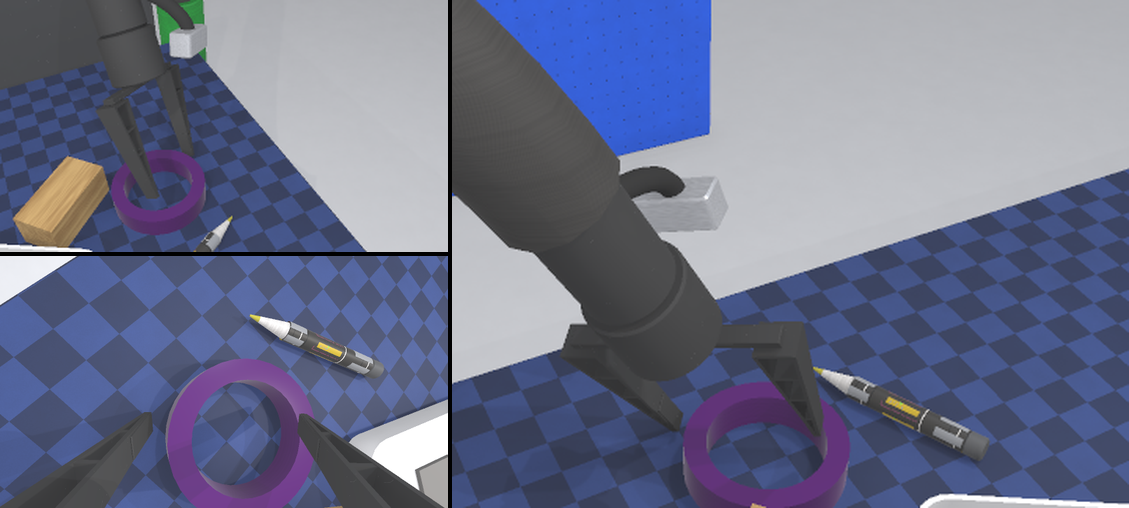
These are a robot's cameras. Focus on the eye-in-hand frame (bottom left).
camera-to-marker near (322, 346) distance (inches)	7.1
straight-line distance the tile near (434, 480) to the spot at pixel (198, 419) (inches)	9.5
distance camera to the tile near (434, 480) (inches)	8.6
